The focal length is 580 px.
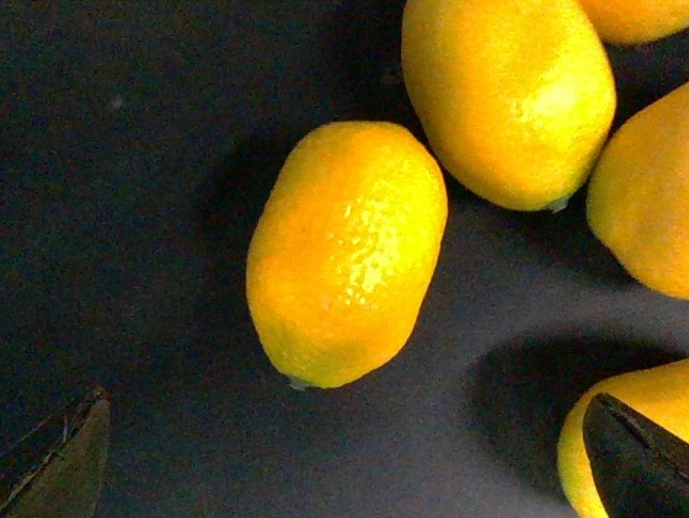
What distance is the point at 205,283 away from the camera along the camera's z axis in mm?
196

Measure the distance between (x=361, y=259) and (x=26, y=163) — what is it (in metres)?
0.14

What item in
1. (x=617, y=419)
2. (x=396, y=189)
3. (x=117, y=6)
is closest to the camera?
(x=617, y=419)

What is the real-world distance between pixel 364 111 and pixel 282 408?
0.11 m

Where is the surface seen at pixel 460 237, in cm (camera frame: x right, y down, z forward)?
(3.8, -0.7, 19.8)

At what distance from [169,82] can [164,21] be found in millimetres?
25

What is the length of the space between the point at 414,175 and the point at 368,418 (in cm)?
8.2

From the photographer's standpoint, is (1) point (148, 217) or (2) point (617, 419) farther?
(1) point (148, 217)

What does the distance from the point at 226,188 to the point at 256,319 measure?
6.2 centimetres

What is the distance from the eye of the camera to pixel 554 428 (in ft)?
0.61

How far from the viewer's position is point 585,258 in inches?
7.75

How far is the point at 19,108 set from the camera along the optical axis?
20.8 cm

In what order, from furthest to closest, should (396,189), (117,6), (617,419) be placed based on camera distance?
(117,6) > (396,189) > (617,419)

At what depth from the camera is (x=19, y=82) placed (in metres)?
0.21

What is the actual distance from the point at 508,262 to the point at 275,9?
124mm

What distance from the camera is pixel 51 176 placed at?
203 mm

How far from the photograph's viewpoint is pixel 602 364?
0.625 feet

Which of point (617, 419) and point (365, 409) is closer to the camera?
point (617, 419)

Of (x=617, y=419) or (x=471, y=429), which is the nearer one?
(x=617, y=419)

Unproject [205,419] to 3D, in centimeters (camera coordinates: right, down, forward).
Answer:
(-4.6, 5.4, 18.8)

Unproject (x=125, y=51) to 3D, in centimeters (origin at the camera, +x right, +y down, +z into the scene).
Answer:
(-8.1, -7.7, 21.2)

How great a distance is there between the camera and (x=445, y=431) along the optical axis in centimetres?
18.8

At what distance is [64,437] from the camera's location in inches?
3.12
